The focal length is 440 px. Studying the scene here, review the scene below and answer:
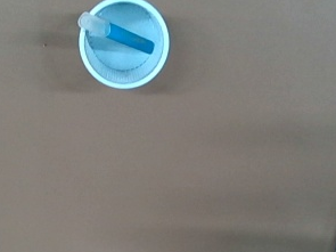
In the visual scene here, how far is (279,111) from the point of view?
1.926ft

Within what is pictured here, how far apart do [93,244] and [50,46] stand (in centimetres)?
27.5

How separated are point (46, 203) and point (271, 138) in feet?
1.027

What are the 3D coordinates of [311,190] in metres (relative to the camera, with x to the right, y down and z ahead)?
(0.196, 0.090, 0.620)

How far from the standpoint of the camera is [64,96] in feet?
1.808

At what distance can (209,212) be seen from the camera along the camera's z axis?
611 mm

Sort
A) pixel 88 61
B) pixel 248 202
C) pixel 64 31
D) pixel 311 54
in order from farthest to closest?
pixel 248 202, pixel 311 54, pixel 64 31, pixel 88 61

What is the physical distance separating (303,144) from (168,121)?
183 mm

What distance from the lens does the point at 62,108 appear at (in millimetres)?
554

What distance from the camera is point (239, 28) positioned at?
0.555 m

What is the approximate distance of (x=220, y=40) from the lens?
0.556 m

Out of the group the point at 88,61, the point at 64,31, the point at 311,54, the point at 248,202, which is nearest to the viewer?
the point at 88,61

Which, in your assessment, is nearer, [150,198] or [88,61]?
[88,61]

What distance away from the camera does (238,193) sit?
609 millimetres

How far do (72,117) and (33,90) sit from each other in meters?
0.058

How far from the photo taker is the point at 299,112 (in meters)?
0.590

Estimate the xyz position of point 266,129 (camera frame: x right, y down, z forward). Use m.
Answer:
(0.126, 0.006, 0.591)

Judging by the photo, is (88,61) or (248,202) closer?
(88,61)

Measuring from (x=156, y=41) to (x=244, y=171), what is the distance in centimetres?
20.9

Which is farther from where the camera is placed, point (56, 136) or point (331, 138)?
point (331, 138)

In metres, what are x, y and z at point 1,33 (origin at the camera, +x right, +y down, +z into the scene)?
(-0.199, -0.110, 0.524)

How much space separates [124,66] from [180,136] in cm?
11.5

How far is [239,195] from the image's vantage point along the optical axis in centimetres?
61.0
